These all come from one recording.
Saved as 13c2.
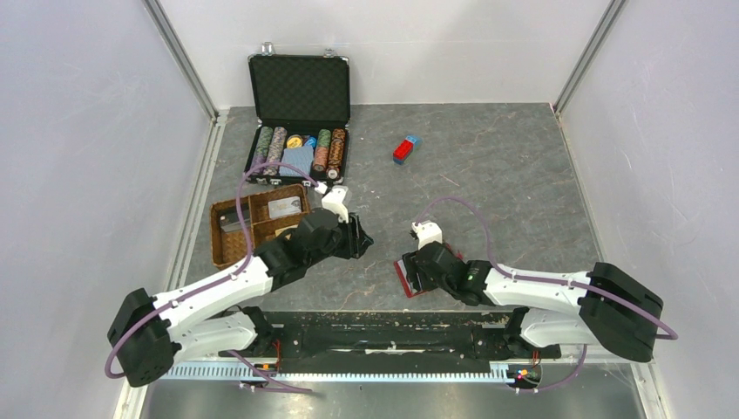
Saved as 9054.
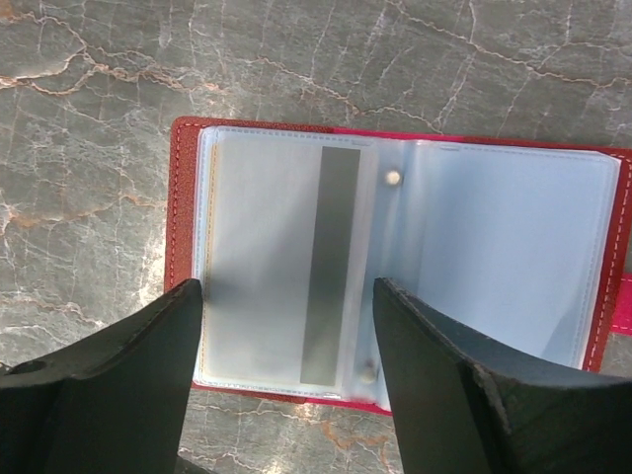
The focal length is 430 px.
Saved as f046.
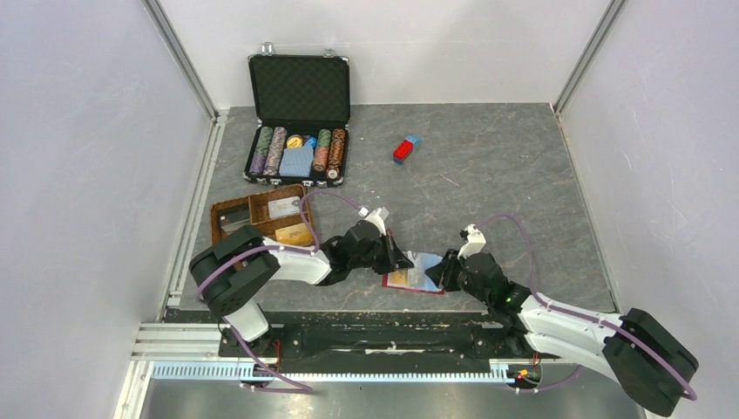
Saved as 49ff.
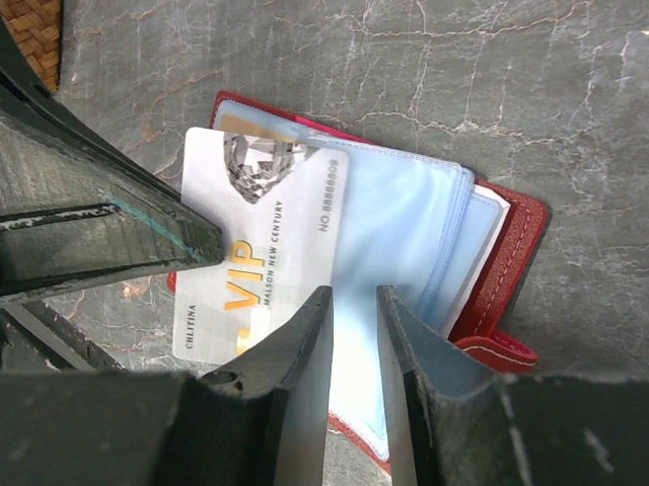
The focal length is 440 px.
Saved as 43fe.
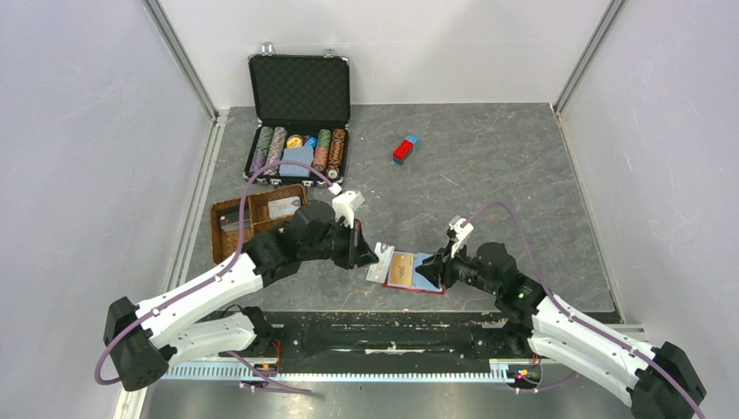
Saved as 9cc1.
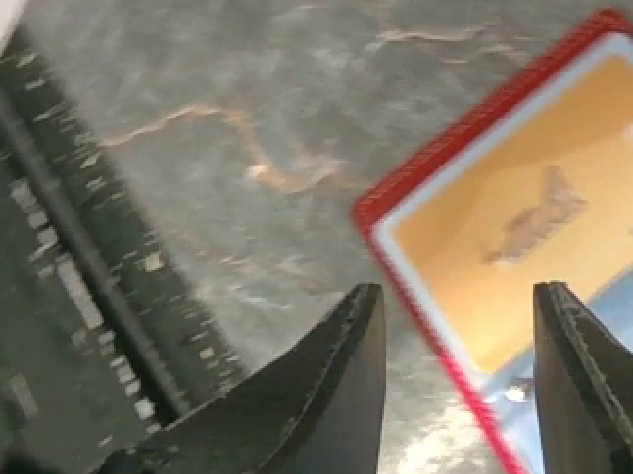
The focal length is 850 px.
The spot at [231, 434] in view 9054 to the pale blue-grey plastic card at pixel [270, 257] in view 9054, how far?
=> 7.8 cm
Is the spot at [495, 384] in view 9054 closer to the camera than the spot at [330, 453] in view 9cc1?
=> yep
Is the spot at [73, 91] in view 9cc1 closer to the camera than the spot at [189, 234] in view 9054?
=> nope
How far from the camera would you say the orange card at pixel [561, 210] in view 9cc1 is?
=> 22.8 cm
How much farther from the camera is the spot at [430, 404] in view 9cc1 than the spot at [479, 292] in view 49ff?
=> 11.3 cm
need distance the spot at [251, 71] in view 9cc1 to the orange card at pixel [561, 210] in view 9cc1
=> 13.7 cm
